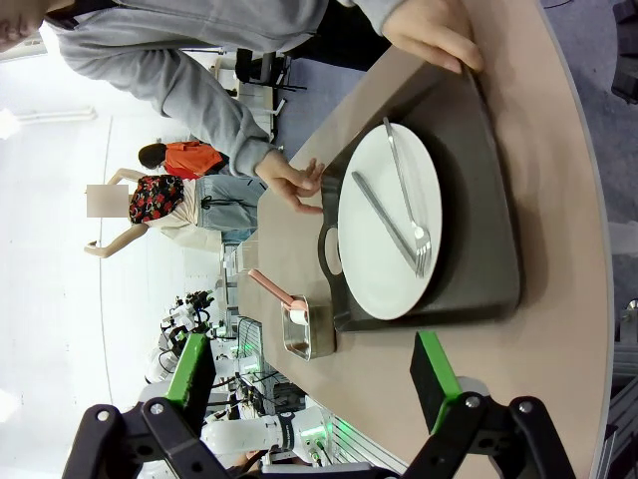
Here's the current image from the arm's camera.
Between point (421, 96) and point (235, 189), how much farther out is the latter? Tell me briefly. Something like 149.1 centimeters.
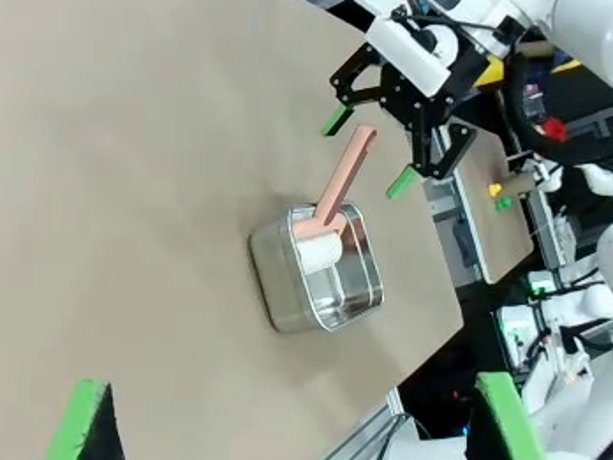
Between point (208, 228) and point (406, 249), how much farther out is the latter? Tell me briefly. Something like 44.2 centimeters.
